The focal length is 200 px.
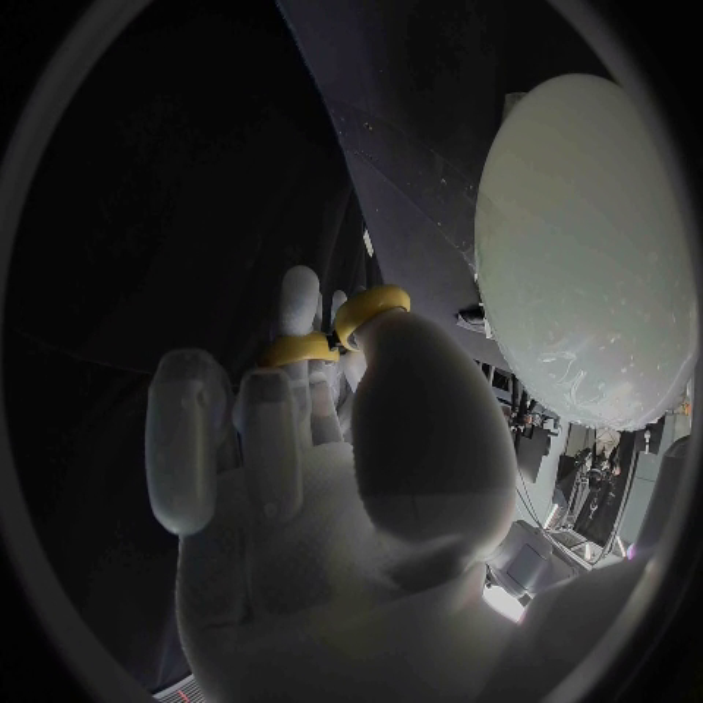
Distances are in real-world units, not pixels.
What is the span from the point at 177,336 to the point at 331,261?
1.891 ft

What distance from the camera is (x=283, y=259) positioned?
1.679ft

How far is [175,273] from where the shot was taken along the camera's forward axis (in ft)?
0.867

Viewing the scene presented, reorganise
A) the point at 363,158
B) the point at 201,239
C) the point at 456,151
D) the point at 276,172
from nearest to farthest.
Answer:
1. the point at 456,151
2. the point at 363,158
3. the point at 201,239
4. the point at 276,172

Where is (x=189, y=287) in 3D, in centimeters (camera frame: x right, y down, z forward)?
(-29.8, -9.6, 30.0)

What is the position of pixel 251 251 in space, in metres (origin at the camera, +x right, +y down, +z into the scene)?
(-0.222, -0.187, 0.411)

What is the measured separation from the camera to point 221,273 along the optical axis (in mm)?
358

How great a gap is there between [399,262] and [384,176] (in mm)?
159

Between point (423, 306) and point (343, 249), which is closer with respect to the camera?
point (423, 306)

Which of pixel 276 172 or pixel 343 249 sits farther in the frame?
pixel 343 249

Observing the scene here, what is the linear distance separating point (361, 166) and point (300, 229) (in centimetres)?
41.8

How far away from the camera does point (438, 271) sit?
305mm

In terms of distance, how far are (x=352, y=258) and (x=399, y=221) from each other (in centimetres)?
69.3

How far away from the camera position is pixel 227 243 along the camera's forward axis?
0.350m

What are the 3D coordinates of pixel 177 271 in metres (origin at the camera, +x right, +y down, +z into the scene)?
(-0.303, -0.114, 0.269)

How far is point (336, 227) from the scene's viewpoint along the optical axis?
675 millimetres

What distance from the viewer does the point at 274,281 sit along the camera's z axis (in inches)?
20.08

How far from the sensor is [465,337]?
488 millimetres

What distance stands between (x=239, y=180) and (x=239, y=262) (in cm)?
14.7

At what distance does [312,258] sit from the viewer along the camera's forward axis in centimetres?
61.5

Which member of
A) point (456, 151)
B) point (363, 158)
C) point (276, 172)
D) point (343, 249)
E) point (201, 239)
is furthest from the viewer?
point (343, 249)

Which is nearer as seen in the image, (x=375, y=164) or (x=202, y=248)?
(x=375, y=164)

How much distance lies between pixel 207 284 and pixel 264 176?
23.8 cm
